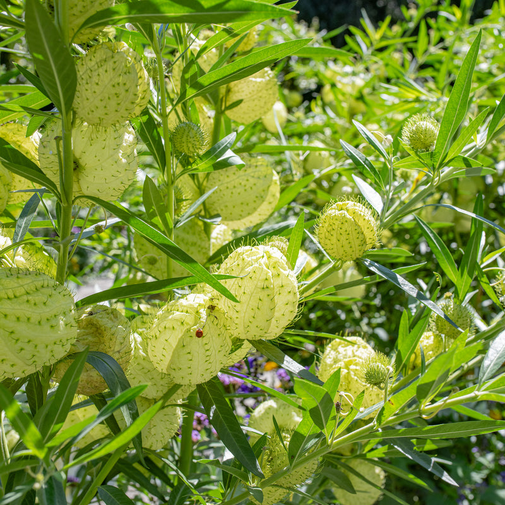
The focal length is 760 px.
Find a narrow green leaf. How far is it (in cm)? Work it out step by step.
Pixel: (164, 245)
Edge pixels: (87, 196), (237, 300)
Apparent span = sqrt((237 - 87)^2 + (300 - 196)^2) = 183 px
Actual span ≈ 11.0 cm
Distance = focal length * actual span / apparent span = 760 * 11.0 / 183 = 45.7 cm
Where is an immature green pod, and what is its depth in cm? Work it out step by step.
Pixel: (259, 292)
Edge pixels: (257, 245), (261, 338)
Apparent span = sqrt((261 - 257)^2 + (338 - 245)^2) = 93 px
Actual span ≈ 6.0 cm
Distance = focal length * actual span / apparent span = 760 * 6.0 / 93 = 49.0 cm
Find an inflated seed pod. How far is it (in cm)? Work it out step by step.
Pixel: (189, 340)
Edge pixels: (185, 384), (193, 294)
Apparent span = sqrt((193 - 185)^2 + (384 - 294)^2) = 90 px
Actual span ≈ 5.7 cm
Distance = focal length * actual span / apparent span = 760 * 5.7 / 90 = 48.1 cm
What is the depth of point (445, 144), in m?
0.562
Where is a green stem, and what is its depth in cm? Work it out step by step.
Pixel: (65, 197)
Edge pixels: (62, 283), (69, 112)
Apparent span = sqrt((69 - 62)^2 + (283 - 112)^2) = 171 px
Actual span ≈ 10.1 cm
Distance = focal length * actual span / apparent span = 760 * 10.1 / 171 = 44.9 cm
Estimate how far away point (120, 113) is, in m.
0.452
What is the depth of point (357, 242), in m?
0.547
